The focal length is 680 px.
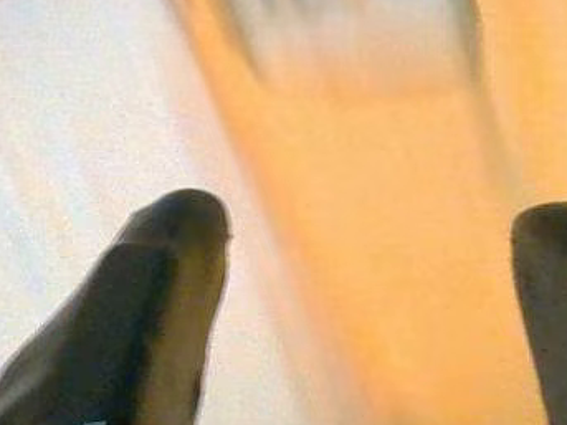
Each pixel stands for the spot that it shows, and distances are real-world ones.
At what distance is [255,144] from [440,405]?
0.113m

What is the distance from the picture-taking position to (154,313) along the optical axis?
0.231 feet

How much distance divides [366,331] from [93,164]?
0.130 meters

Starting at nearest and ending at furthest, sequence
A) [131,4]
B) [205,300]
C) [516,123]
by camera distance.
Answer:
[205,300]
[516,123]
[131,4]

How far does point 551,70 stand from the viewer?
23.0 centimetres

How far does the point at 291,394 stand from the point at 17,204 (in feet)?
0.442

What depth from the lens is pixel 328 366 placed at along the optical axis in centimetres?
21.6

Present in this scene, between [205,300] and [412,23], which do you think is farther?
[412,23]

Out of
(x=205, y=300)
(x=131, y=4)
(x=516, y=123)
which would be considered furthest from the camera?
(x=131, y=4)

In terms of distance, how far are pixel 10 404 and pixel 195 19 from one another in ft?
0.896

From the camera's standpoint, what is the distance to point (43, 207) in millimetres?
266

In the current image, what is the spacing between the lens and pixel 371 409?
0.213 metres

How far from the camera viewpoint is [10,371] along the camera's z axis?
0.070 meters

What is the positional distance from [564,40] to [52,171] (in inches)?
7.99

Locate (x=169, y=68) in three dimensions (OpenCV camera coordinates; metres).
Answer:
(-0.050, -0.064, 0.300)

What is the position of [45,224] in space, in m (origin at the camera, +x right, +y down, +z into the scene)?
(-0.089, 0.004, 0.260)

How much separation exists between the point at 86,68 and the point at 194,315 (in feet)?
0.869

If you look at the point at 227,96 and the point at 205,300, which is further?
the point at 227,96

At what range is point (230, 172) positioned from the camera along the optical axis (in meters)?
0.251

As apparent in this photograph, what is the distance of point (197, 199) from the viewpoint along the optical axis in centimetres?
10.2

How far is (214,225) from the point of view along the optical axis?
99 mm

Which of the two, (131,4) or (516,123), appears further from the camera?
(131,4)

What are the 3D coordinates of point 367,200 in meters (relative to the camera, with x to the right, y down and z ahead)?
(0.029, -0.004, 0.230)
